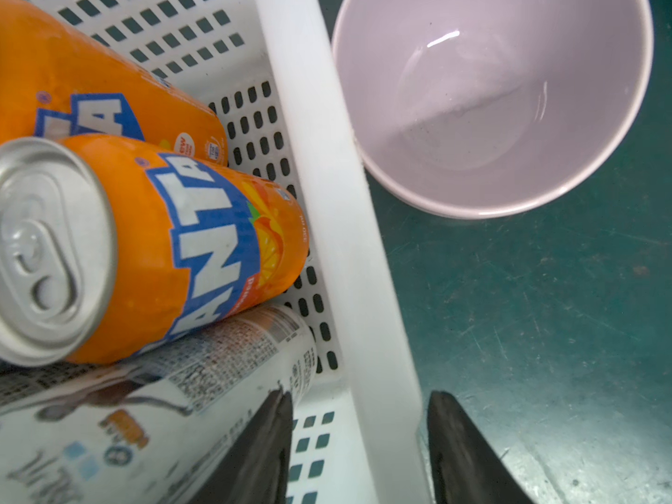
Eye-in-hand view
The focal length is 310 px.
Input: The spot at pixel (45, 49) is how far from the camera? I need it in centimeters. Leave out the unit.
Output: 10.2
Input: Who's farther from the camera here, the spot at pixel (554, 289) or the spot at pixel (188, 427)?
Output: spot at pixel (554, 289)
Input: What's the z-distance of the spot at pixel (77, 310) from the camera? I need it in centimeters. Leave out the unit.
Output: 8.4
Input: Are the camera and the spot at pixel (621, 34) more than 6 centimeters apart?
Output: Yes.
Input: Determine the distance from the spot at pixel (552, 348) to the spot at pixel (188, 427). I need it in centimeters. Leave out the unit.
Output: 16.9
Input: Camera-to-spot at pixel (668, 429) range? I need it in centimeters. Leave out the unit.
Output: 14.8
